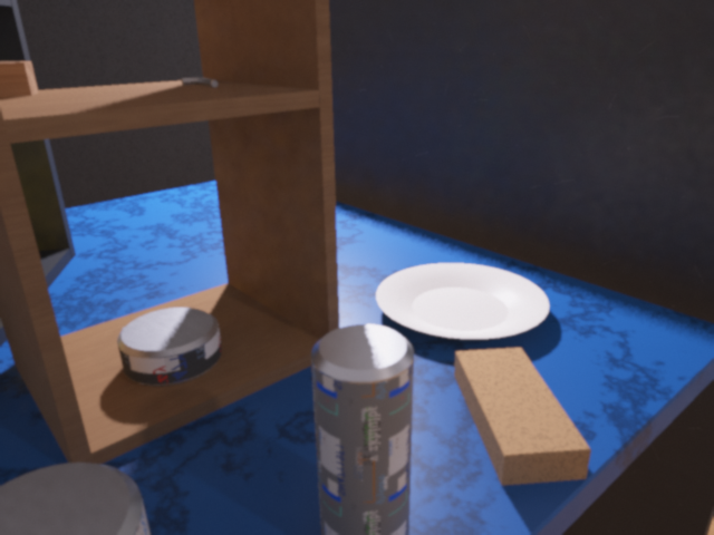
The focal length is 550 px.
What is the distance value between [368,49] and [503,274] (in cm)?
49.9

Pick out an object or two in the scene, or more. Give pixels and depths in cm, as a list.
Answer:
- box (519, 418): 39.2 cm
- can (170, 347): 45.0 cm
- plate (462, 301): 61.4 cm

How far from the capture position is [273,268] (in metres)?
0.556

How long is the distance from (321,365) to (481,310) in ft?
1.174

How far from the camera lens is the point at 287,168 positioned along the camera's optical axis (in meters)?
0.489

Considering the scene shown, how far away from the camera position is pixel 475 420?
0.423 m

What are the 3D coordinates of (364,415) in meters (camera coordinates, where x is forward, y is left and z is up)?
(0.266, -0.004, -0.072)

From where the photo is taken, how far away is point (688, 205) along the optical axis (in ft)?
2.014

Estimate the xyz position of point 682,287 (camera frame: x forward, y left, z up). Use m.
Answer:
(0.643, -0.382, -0.023)

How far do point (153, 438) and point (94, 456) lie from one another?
1.67 inches

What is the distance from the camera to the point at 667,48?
0.589 meters

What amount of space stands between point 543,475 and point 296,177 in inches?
12.00

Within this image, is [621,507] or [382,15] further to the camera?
[382,15]

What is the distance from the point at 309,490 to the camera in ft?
1.205

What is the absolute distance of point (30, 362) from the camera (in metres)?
0.407

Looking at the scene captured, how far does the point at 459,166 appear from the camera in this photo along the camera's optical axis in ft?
2.789

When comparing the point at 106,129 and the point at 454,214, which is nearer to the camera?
the point at 106,129

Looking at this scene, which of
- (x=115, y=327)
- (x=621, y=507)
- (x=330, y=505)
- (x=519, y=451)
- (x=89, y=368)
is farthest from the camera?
(x=621, y=507)
